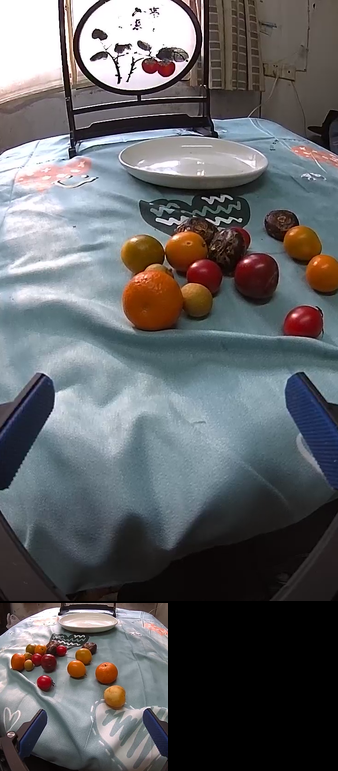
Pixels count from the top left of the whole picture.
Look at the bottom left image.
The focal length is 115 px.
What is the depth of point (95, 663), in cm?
27.6
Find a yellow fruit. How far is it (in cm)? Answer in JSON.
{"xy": [114, 696], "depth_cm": 17.3}
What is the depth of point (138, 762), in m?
0.12
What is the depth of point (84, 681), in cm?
23.3
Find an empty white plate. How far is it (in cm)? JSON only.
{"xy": [88, 622], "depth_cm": 50.2}
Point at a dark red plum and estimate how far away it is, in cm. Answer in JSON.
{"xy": [48, 662], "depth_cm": 23.8}
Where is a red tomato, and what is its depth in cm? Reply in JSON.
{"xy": [44, 682], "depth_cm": 20.2}
